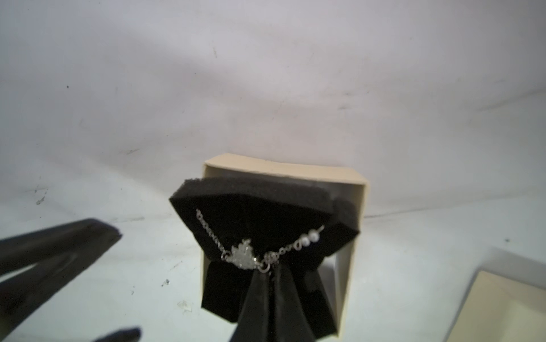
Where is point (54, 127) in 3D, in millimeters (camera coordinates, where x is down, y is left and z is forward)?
(-30, 184, 165)

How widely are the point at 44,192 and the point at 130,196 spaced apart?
3.72 inches

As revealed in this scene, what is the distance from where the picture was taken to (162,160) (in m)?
0.149

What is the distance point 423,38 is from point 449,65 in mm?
20

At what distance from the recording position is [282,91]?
0.126 m

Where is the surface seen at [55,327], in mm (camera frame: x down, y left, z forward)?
(156, 217, 196)

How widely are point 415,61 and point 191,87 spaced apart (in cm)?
14.3

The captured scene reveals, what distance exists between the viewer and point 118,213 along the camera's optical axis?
16.3 centimetres

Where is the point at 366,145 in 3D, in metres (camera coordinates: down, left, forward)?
(-0.011, -0.063, 0.121)

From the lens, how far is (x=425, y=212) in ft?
0.390

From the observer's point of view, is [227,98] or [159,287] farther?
[159,287]

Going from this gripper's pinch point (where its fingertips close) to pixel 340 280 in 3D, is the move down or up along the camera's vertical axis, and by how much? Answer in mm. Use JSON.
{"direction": "down", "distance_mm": 21}

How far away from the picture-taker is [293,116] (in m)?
0.127

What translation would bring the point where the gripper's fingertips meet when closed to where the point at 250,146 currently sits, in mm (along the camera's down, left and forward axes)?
(-62, 13, 39)

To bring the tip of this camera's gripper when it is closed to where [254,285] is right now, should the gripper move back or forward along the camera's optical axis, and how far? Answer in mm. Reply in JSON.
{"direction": "back", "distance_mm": 20}

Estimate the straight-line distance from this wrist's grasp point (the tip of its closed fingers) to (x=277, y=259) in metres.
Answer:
0.024

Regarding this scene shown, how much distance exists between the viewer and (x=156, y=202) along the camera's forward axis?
154mm

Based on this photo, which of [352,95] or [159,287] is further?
[159,287]

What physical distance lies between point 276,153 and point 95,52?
16.0cm

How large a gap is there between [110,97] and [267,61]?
12.7 cm

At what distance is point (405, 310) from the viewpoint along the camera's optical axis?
0.128 m

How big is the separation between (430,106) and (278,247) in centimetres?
11.7

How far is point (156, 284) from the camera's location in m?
0.164

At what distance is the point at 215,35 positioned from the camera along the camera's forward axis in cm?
13.0
